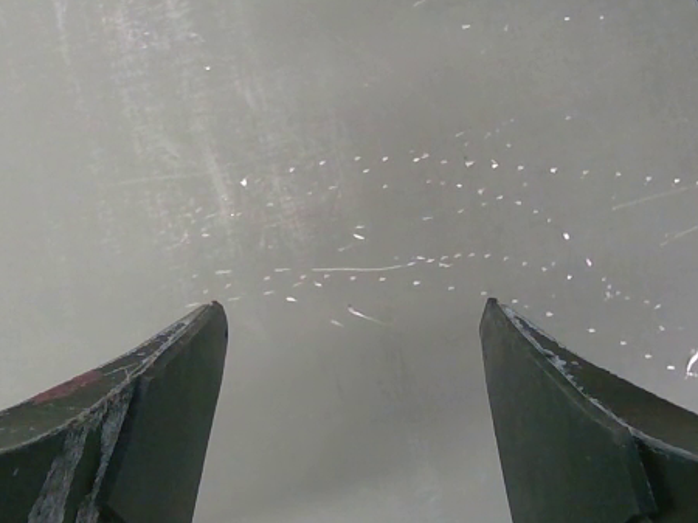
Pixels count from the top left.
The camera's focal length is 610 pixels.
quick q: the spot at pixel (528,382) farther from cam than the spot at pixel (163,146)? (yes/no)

no

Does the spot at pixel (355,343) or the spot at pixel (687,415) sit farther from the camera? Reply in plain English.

The spot at pixel (355,343) is further away.

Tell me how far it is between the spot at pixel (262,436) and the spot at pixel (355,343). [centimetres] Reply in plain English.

Just about 5.8cm.

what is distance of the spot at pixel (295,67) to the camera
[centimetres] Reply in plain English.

27.6cm, roughly.

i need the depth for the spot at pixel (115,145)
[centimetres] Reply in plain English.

It's roughly 27.5cm from the lens.

